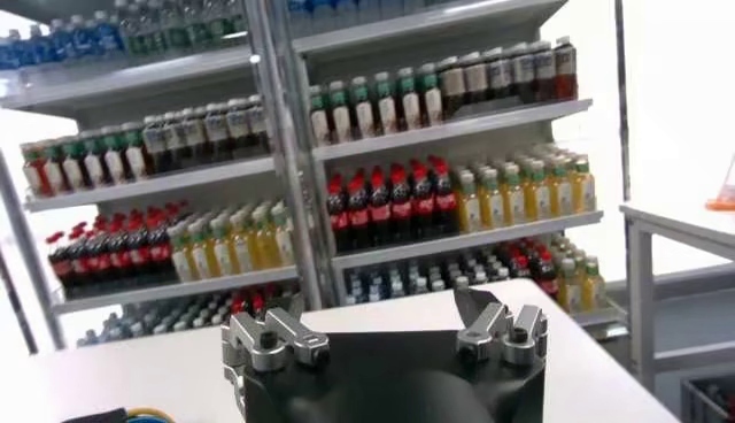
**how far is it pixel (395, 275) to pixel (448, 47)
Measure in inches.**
34.7

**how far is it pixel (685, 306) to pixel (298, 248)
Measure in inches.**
82.7

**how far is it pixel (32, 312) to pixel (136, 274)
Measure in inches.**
51.6

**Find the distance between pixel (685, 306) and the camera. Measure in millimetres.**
2001

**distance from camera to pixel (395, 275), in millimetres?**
1348

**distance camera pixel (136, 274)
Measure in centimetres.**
131.1

